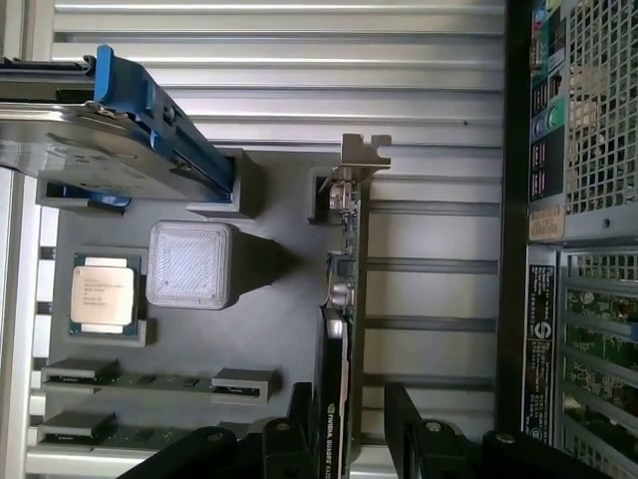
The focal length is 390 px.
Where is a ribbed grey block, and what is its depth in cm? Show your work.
Pixel: (191, 265)
Endpoints: (217, 309), (223, 223)
Span in the image = √((223 - 217)² + (309 - 223)²) = 86 px
Actual span ≈ 2.8 cm
Distance = focal length · actual span / span in the image = 390 · 2.8 / 86 = 12.7 cm
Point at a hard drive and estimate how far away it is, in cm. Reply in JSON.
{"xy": [90, 140], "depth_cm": 14.4}
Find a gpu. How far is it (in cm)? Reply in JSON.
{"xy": [346, 290], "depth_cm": 19.4}
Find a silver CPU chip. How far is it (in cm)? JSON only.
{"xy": [103, 294], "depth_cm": 25.8}
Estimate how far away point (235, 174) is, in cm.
23.2
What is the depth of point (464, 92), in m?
0.27
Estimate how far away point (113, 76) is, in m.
0.11
